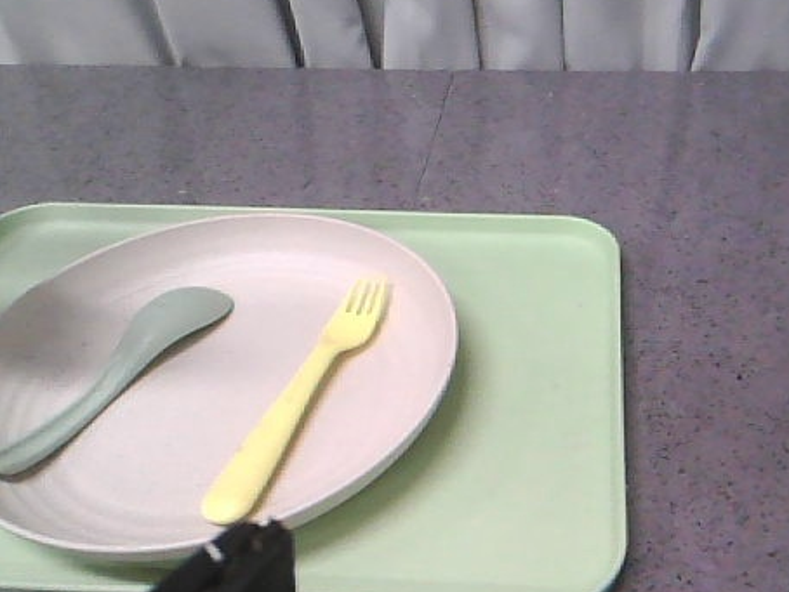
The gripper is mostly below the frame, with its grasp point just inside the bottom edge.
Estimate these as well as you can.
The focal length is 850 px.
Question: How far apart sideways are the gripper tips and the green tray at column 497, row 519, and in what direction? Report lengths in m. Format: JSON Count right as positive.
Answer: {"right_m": -0.014}

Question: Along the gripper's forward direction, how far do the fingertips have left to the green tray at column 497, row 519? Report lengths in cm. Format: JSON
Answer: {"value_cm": 20.9}

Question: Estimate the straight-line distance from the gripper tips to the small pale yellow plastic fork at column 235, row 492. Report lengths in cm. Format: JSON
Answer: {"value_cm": 27.9}

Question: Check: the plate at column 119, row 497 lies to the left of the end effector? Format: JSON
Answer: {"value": true}

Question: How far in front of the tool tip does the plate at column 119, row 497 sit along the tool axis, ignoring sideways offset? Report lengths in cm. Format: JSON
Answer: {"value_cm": 22.3}

